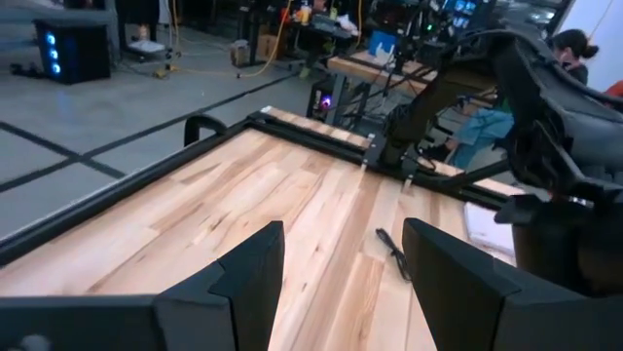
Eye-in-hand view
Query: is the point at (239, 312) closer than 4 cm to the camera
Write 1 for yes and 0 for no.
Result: 0
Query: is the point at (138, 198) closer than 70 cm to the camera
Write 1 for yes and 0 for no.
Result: 1
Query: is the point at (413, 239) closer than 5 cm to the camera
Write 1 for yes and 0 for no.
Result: 0
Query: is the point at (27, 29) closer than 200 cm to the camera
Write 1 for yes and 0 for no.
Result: 0
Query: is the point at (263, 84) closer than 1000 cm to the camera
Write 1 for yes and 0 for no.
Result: 1
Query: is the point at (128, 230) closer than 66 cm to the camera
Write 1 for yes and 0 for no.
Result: 1
